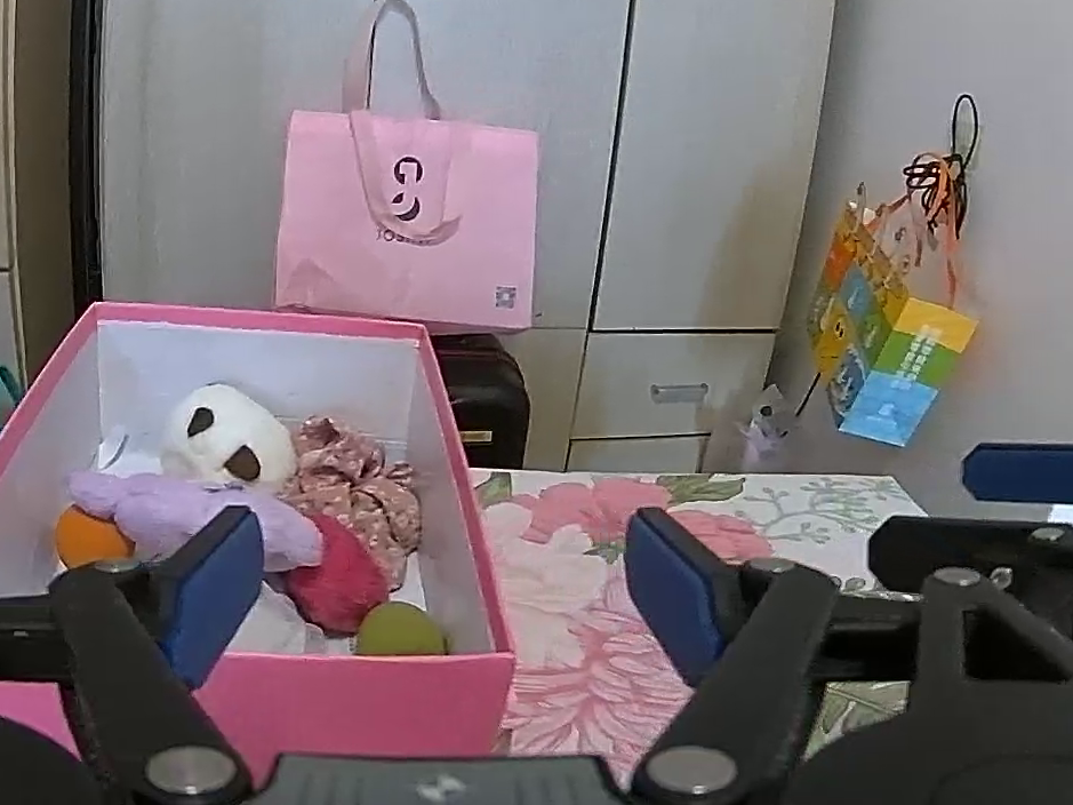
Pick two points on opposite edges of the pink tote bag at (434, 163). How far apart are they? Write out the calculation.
Actual size ≈ 30.9 cm
Edge pixels: (287, 149), (536, 174)
Size in the image = √((536 − 287)² + (174 − 149)²) = 250 px
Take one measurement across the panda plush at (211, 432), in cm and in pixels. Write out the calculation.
Actual size ≈ 7.2 cm
Edge pixels: (166, 426), (293, 444)
Size in the image = √((293 − 166)² + (444 − 426)²) = 128 px
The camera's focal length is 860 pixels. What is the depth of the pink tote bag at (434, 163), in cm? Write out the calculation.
Depth = focal length × actual size / size in the image = 860 × 30.9 / 250 = 106.3 cm
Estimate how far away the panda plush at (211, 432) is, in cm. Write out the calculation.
Depth = focal length × actual size / size in the image = 860 × 7.2 / 128 = 48.4 cm
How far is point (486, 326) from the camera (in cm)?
103.7
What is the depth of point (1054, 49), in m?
0.732
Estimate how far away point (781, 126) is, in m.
1.202
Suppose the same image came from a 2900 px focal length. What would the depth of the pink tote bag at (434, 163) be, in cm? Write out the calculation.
Depth = focal length × actual size / size in the image = 2900 × 30.9 / 250 = 358.4 cm
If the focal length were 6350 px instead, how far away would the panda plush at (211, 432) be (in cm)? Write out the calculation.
Depth = focal length × actual size / size in the image = 6350 × 7.2 / 128 = 357.2 cm
